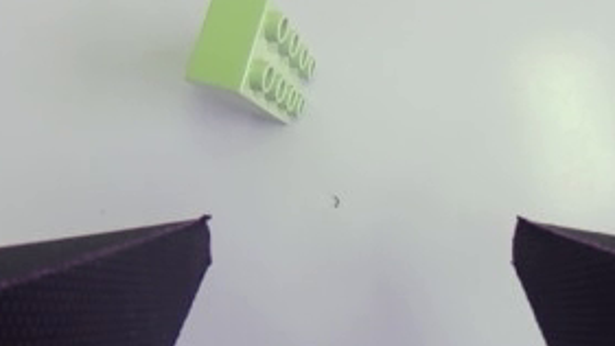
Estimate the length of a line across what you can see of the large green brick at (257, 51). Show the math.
Real size ≈ 2.9 cm
Opposite edges: (238, 97), (276, 9)
Size in the image = √((276 - 238)² + (97 - 9)²) = 96 px
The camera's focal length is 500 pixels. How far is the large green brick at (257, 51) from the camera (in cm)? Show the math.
Distance from the camera = focal length × real size / size in the image = 500 × 2.9 / 96 = 15.1 cm
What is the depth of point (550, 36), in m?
0.198
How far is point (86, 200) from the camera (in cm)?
20.1
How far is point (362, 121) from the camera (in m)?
0.198
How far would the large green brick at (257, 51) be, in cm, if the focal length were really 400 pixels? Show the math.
Distance from the camera = focal length × real size / size in the image = 400 × 2.9 / 96 = 12.1 cm
